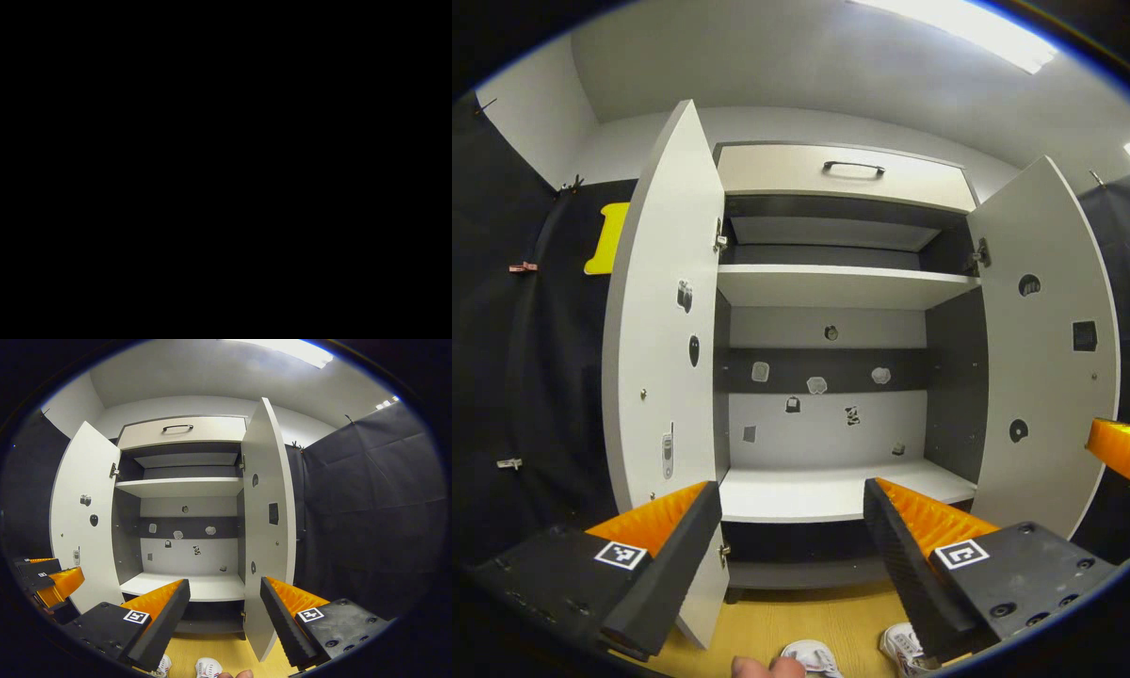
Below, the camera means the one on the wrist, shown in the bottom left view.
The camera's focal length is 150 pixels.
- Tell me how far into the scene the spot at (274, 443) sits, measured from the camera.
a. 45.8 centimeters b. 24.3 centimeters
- b
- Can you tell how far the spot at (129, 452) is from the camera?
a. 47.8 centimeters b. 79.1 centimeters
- a
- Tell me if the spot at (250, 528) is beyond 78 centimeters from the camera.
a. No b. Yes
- a
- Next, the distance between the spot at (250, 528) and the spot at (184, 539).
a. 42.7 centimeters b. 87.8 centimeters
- a
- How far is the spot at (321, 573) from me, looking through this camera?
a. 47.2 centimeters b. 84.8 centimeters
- b
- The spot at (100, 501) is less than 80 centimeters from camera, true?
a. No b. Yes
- b
